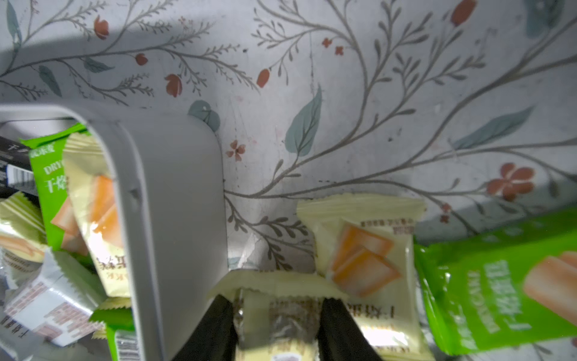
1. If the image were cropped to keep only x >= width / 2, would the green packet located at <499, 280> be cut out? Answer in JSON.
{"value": "no"}
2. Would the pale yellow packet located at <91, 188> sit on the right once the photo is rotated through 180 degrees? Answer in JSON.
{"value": "yes"}
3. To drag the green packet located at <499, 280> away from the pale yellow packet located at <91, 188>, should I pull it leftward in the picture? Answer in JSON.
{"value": "no"}
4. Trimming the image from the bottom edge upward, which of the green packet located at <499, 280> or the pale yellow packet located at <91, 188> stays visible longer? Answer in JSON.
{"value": "the pale yellow packet"}
